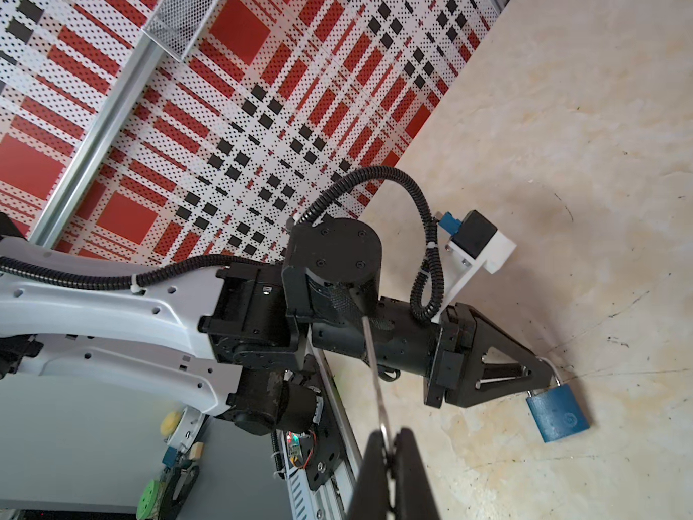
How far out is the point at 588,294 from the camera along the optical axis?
29.5 cm

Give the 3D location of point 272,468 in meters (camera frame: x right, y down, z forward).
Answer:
(-0.114, 0.313, 0.559)

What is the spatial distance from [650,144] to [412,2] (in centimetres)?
52.0

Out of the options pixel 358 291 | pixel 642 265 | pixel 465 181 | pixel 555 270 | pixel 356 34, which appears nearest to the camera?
pixel 358 291

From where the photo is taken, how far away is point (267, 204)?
2.345 ft

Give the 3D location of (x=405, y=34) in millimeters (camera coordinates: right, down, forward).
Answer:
(120, -417, 660)

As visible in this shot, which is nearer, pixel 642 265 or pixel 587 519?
pixel 587 519

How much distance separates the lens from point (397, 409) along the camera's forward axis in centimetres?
41.4

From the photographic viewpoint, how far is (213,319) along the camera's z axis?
0.286 metres

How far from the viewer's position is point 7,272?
0.957 feet

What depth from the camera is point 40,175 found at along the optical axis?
596 millimetres

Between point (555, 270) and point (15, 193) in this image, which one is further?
point (15, 193)

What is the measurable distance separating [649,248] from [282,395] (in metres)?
0.449

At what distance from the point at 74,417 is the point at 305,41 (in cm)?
86.2

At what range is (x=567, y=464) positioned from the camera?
10.02 inches

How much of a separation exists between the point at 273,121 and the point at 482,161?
392mm

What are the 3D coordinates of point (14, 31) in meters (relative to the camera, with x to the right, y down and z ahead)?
(-0.450, -0.293, 0.523)

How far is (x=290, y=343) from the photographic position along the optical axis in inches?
11.31

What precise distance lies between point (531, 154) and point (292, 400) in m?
0.453

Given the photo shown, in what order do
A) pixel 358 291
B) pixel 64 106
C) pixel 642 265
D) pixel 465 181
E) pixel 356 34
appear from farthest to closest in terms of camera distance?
pixel 356 34, pixel 64 106, pixel 465 181, pixel 642 265, pixel 358 291

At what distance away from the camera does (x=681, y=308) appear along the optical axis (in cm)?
23.6

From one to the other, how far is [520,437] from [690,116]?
32.7 centimetres

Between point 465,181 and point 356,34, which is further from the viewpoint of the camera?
point 356,34
